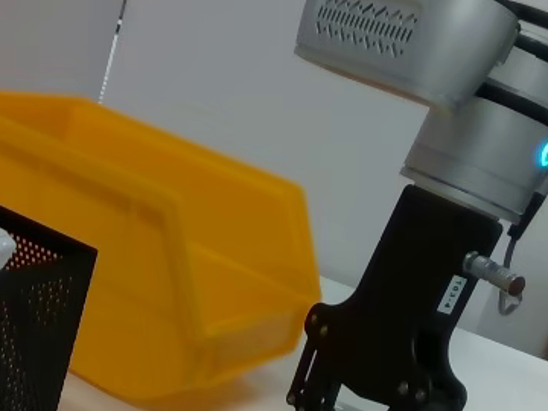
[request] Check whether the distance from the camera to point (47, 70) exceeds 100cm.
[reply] No.
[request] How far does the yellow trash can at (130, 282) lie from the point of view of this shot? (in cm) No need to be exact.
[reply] 47cm, roughly.
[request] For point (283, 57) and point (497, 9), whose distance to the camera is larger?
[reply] Point (283, 57) is more distant.
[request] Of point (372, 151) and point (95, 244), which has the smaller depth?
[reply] Point (95, 244), by the look of it.
